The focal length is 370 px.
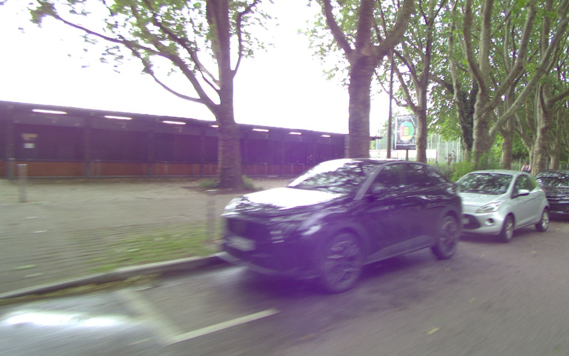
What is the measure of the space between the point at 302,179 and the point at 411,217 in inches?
68.5

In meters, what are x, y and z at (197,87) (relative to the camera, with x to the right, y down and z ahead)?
(-3.57, -3.60, 15.33)

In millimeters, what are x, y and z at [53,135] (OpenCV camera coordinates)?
(-11435, -2009, 18794)

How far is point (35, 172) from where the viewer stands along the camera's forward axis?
18.4 meters

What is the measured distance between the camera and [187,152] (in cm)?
2299

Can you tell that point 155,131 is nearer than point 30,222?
No

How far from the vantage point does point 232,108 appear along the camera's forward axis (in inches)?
590

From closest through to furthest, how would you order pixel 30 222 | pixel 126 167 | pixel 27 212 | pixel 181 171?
pixel 30 222, pixel 27 212, pixel 126 167, pixel 181 171

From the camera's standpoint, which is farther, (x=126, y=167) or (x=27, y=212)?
(x=126, y=167)

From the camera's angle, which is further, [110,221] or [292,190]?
[110,221]

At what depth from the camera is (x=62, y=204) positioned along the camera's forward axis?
388 inches

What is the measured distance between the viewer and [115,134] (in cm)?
2053

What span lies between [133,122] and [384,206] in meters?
17.5

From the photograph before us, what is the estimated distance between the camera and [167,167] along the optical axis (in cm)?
2236

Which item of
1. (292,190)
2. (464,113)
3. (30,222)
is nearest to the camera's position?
(292,190)

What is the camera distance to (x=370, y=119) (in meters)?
9.47

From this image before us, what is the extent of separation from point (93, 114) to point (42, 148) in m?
2.77

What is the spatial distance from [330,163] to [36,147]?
17.6 m

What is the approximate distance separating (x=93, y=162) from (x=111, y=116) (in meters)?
3.06

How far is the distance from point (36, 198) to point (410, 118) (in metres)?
26.6

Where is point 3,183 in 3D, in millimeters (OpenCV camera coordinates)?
(-10665, 201, 14563)

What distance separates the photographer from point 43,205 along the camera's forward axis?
31.4ft

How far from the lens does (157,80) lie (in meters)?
13.9
